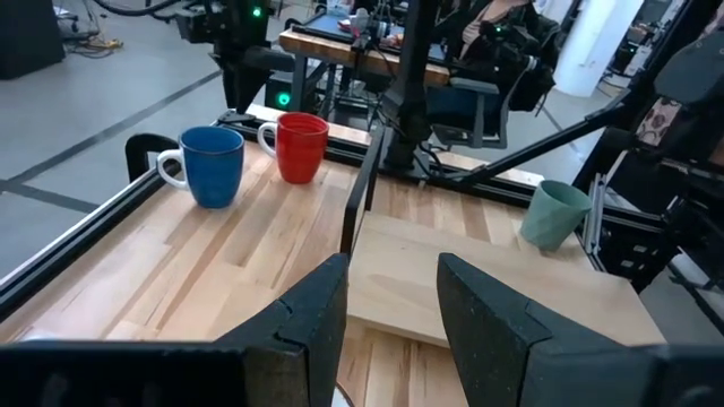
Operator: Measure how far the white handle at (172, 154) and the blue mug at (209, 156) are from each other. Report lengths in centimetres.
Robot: 6.2 cm
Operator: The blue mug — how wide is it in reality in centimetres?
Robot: 9.8 cm
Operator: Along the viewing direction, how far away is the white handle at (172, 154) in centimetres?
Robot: 50.8 cm
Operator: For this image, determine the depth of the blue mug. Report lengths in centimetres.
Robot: 49.1 cm
